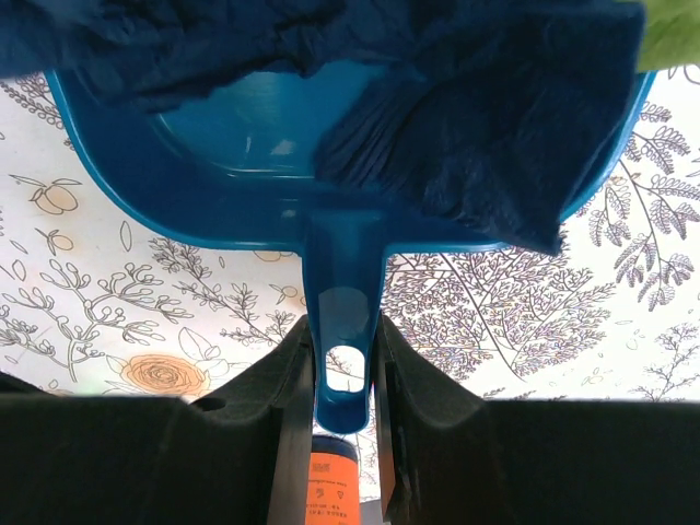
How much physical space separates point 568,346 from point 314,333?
13.5 cm

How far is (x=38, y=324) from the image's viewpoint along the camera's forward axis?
17.8 centimetres

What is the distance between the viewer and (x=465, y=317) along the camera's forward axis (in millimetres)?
180

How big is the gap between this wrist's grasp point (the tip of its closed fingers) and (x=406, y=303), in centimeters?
3.4

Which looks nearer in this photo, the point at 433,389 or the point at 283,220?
the point at 433,389

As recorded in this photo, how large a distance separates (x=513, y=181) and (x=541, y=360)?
14.8 centimetres

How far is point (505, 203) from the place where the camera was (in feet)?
0.28

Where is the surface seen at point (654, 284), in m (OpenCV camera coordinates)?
(0.120, 0.007, 0.168)

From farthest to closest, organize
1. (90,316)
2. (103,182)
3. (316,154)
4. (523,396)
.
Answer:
(523,396), (90,316), (316,154), (103,182)

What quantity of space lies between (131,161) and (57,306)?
10.4cm

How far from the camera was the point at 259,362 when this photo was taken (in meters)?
0.10

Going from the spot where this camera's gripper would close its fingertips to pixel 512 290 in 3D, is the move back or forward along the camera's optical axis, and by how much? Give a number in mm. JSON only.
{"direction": "forward", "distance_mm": 19}

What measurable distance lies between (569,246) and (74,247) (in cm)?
17.4

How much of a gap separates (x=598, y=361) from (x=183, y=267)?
195mm

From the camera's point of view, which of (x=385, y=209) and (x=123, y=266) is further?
(x=123, y=266)

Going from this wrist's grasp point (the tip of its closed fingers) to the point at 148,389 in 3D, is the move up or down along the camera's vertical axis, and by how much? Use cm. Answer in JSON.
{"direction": "down", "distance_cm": 4.4}

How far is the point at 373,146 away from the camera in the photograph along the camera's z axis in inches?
4.17

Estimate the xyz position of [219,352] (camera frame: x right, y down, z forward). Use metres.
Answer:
(-0.060, 0.039, 0.196)

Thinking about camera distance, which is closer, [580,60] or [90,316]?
[580,60]

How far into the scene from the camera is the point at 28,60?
0.08m

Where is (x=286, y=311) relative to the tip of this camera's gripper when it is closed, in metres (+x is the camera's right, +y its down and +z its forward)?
(-0.025, -0.001, 0.026)

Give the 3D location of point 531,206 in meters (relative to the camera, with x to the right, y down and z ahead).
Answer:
(0.036, -0.012, 0.086)

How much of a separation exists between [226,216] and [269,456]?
6.2cm

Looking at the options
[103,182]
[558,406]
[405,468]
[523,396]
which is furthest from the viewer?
[523,396]

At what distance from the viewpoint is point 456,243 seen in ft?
0.33

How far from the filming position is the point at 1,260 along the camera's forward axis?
152 millimetres

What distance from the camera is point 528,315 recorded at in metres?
0.18
